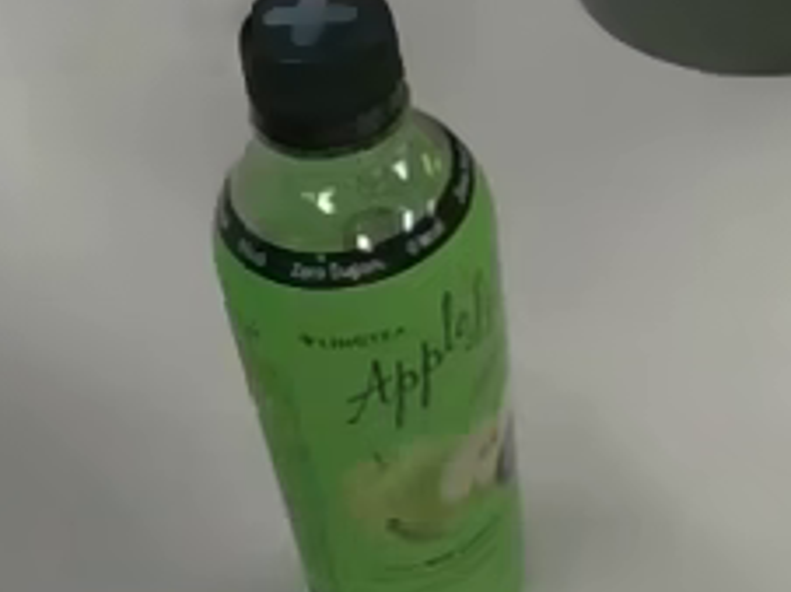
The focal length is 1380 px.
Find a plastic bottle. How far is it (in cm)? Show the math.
Location: (358, 267)
Opposite edges: (239, 339), (500, 312)
Size in pixels = sqrt((500 - 239)^2 + (339 - 312)^2) = 262 px
Actual size: about 5.8 cm
Depth = focal length * actual size / size in pixels = 1380 * 5.8 / 262 = 30.5 cm
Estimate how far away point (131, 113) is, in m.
0.584
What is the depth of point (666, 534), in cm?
41.9
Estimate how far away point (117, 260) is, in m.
0.523
